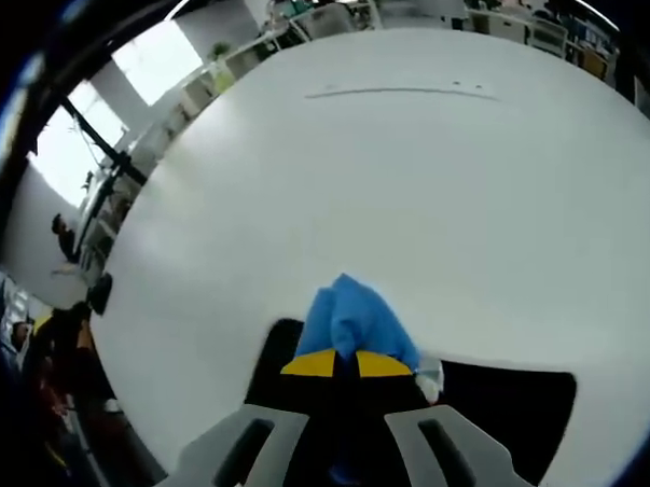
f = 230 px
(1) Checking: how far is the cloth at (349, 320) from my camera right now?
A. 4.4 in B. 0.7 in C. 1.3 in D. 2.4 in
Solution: A
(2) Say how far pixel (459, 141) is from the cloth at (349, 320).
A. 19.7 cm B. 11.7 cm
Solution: A
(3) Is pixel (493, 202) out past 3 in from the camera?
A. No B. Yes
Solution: B
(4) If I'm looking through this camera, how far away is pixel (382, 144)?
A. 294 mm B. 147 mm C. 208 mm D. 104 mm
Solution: C
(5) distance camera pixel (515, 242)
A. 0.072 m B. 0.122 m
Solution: B
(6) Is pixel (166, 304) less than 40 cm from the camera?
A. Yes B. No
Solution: A
